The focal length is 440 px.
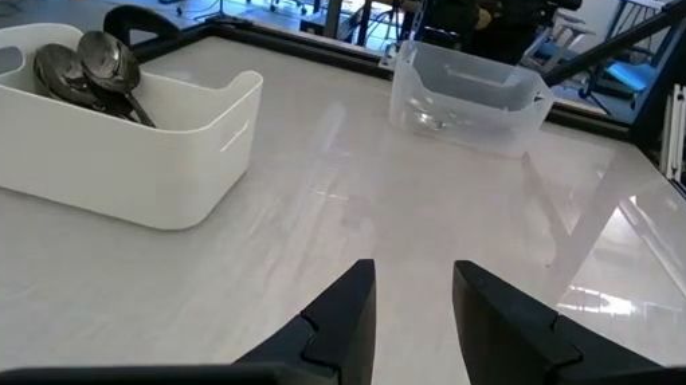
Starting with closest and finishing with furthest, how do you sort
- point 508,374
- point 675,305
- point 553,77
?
point 508,374 → point 675,305 → point 553,77

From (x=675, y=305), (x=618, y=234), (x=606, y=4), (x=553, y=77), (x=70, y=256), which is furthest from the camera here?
(x=606, y=4)

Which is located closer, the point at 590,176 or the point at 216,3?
the point at 590,176

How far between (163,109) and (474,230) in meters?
0.311

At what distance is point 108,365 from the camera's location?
0.780ft

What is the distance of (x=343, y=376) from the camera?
0.195 feet

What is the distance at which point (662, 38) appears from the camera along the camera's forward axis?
27.42 inches

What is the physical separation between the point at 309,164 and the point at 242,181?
0.076 m

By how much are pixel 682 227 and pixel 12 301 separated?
64.1cm

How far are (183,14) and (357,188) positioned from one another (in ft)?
10.366

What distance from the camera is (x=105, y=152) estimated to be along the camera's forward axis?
11.60 inches

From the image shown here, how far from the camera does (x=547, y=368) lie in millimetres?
57

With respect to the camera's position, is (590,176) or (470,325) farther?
(590,176)

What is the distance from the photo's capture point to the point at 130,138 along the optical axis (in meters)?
0.284

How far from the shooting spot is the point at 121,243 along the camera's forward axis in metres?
0.316

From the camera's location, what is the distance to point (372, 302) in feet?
0.281

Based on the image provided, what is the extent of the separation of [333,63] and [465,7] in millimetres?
273

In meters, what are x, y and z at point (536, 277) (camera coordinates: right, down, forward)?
(0.161, 0.070, 0.348)

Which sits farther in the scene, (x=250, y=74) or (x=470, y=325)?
(x=250, y=74)

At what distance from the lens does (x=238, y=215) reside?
35.9 centimetres

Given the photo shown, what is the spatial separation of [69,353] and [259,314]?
0.104 metres

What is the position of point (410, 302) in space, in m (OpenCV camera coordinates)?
(0.049, 0.081, 0.313)

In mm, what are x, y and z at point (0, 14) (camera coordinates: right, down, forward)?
(-1925, -1005, 2603)
